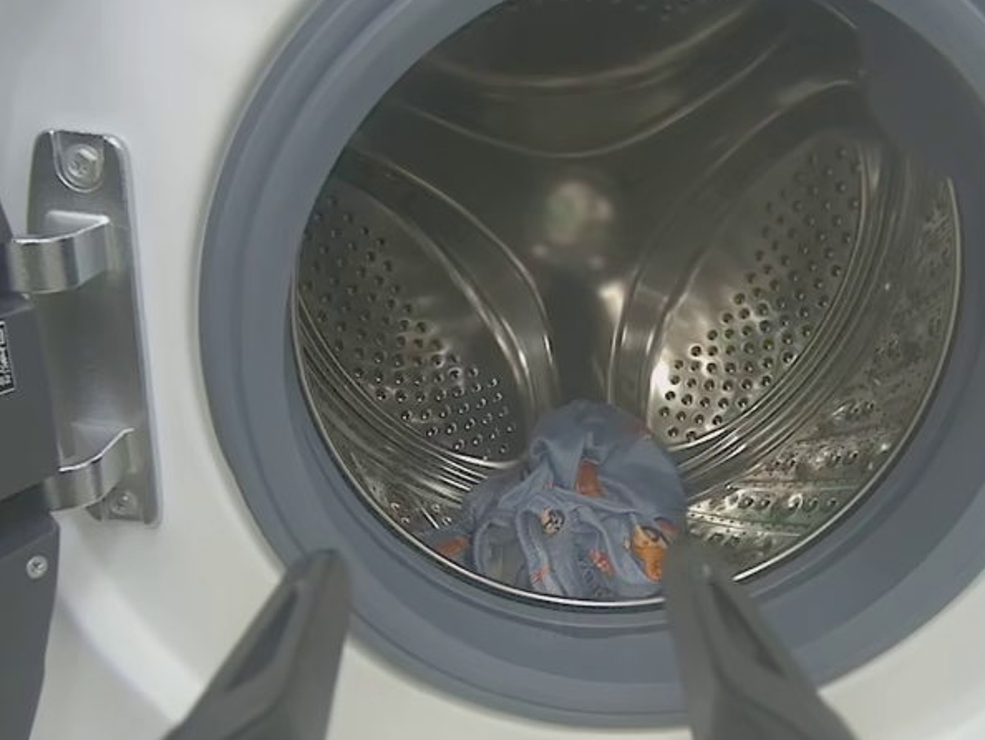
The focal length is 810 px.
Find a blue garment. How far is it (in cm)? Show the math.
Location: (562, 528)
Edge pixels: (516, 466), (650, 595)
Apparent span = sqrt((650 - 516)^2 + (595 - 466)^2) = 186 px
Actual span ≈ 10.5 cm
Distance = focal length * actual span / apparent span = 810 * 10.5 / 186 = 45.7 cm
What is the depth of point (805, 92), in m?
0.524
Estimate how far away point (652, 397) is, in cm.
60.7
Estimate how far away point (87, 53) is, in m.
0.225
